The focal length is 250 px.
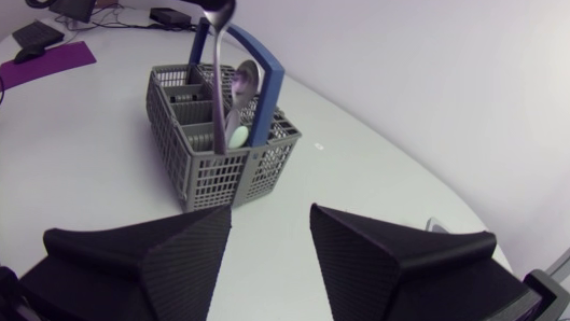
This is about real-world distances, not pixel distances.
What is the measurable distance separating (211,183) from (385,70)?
2.000 ft

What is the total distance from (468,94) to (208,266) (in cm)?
73.3

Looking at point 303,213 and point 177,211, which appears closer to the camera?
point 177,211

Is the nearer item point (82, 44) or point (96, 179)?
point (96, 179)

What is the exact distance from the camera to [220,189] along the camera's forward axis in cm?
28.9

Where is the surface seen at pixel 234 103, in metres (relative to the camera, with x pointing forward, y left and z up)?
(0.290, 0.062, 0.069)

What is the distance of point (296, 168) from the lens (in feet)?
1.497

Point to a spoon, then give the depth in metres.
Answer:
(247, 78), 0.277 metres

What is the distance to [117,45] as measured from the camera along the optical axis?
61.5 cm

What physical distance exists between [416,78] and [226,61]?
60.0 centimetres

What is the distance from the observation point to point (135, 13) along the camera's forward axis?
0.980 metres

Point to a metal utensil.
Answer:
(218, 81)

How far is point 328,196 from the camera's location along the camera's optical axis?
0.424 metres

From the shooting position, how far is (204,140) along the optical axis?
287 millimetres

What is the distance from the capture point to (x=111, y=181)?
28.7cm

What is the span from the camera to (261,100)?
0.765 ft

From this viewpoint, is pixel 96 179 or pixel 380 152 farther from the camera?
pixel 380 152

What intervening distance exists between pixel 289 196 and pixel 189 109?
0.205 meters

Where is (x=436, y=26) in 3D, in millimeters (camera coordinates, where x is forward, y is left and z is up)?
(507, -428, 361)
